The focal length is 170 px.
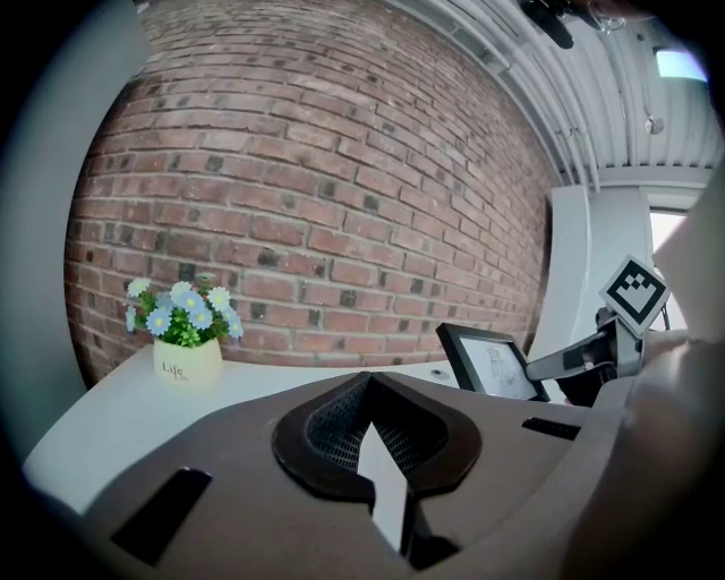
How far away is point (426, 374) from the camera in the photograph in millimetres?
427

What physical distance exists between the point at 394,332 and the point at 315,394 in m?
0.41

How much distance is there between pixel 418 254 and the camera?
45.3cm

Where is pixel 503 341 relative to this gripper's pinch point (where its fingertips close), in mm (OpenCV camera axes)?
(183, 18, 84)

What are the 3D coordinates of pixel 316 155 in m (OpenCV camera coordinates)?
(-0.105, -0.294, 0.315)

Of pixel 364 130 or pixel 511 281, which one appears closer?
pixel 364 130

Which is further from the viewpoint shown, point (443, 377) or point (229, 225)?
point (443, 377)

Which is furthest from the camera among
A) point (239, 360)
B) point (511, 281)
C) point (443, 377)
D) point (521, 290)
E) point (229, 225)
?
point (521, 290)

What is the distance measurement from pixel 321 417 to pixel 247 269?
1.122 feet

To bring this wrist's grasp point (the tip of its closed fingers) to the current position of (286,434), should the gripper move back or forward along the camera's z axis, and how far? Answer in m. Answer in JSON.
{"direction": "back", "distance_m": 0.064}

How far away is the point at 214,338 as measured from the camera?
23.2 centimetres

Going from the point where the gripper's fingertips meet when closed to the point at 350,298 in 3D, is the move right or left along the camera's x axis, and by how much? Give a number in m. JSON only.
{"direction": "left", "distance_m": 0.041}

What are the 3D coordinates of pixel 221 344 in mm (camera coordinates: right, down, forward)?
(-313, 122, 303)

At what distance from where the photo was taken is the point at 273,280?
33.1cm

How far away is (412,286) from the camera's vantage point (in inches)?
18.21

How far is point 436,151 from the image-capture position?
1.385 ft

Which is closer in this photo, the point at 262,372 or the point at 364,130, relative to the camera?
the point at 262,372

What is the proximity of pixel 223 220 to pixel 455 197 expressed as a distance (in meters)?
0.62

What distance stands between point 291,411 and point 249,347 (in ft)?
1.17

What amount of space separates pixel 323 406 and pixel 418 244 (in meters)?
0.45

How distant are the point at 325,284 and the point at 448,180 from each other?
0.48 m

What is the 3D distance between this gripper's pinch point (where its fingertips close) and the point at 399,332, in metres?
0.38

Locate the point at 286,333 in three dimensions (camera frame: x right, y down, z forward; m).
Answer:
(-0.175, 0.098, 0.357)

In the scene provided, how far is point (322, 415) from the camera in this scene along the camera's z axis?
6.3cm

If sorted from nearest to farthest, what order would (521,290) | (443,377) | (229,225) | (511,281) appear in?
(229,225)
(443,377)
(511,281)
(521,290)

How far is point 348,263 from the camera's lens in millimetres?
385

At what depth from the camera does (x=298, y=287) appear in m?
0.35
